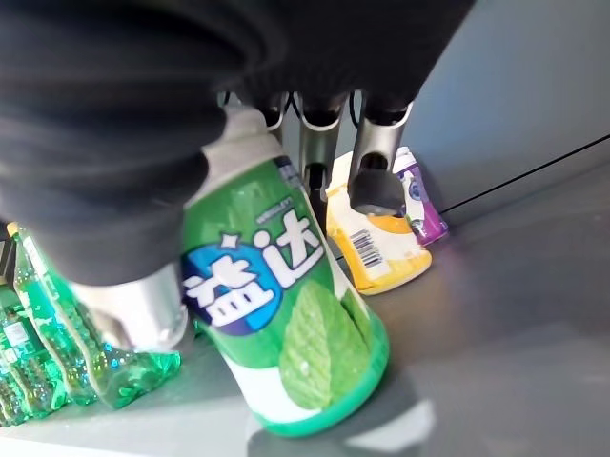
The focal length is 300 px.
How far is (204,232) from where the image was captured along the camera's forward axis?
0.275 ft

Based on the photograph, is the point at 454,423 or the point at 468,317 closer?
the point at 454,423

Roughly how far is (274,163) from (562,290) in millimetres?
118

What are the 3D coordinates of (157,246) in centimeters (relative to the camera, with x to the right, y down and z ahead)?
(-3.1, 0.1, 7.1)

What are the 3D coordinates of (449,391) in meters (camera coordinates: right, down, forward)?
(0.048, 0.045, 0.091)

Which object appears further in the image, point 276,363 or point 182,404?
point 182,404

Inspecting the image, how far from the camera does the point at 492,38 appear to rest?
0.27 m

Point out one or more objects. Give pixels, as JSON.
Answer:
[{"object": "green gum tub", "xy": [287, 325]}, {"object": "yellow tub", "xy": [376, 249]}]

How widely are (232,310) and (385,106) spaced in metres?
0.08

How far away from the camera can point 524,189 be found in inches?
11.64

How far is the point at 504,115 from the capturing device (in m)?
0.29

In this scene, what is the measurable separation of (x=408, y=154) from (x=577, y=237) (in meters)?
0.16

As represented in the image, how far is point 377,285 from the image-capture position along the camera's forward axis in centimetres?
20.7

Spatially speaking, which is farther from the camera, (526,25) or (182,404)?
(526,25)

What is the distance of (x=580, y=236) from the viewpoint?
0.494ft

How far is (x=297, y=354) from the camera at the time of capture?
9.2cm

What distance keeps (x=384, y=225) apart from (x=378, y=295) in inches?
1.95

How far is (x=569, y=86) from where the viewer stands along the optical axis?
0.874ft
